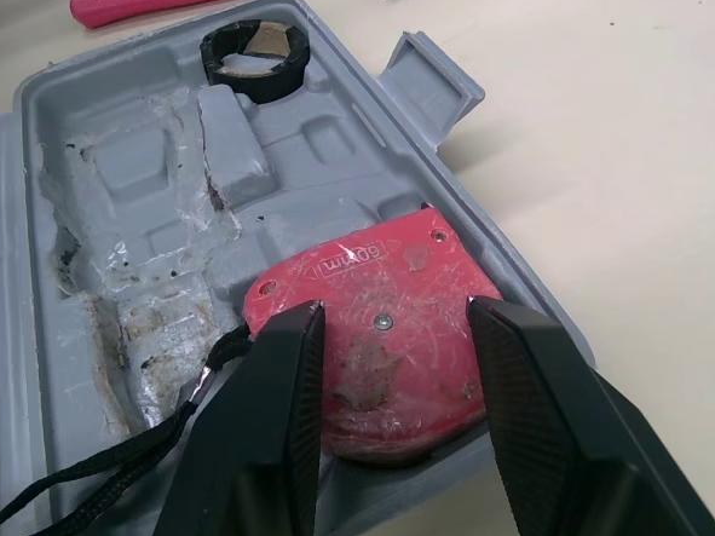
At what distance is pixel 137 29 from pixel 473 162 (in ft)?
0.649

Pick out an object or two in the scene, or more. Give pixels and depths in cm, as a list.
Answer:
- pink tape measure [378, 329]: 10.4 cm

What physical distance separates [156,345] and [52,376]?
2.7 centimetres

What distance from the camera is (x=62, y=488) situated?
0.102m

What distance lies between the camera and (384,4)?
0.244 meters

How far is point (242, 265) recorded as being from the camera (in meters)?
0.137

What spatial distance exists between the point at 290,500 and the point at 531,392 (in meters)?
0.036

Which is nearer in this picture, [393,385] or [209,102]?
[393,385]

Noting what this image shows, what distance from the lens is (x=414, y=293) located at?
0.109 m

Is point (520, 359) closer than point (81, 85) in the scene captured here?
Yes

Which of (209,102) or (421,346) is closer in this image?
(421,346)

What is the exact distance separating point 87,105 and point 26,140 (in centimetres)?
3.3

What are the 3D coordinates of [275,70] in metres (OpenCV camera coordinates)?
(-0.032, -0.076, 0.182)

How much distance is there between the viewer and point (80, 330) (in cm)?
12.9

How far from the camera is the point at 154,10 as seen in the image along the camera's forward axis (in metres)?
0.252

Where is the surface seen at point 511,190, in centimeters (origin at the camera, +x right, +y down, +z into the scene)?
(5.3, -2.7, 16.5)

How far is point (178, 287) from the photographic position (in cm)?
14.9

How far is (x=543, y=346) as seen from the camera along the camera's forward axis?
0.233 feet
